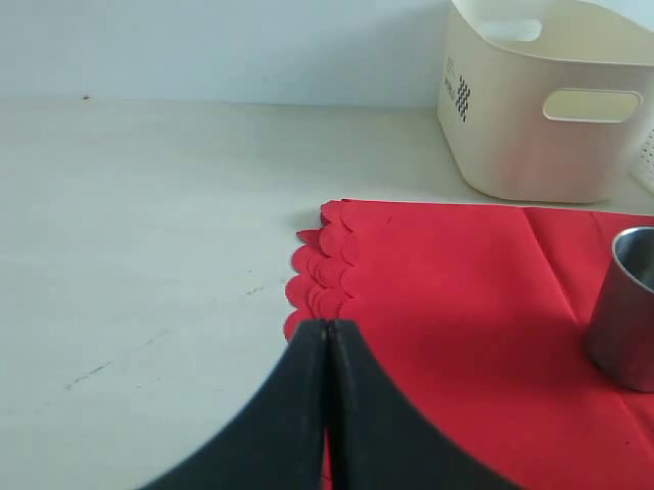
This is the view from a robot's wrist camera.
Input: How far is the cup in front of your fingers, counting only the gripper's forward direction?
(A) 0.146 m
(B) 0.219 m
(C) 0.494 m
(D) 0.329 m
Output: A
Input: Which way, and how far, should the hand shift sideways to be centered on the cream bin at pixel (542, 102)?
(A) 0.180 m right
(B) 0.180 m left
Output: A
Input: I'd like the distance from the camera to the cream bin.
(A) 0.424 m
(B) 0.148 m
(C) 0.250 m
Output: A
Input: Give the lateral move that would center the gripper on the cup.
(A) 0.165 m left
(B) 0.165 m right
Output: B
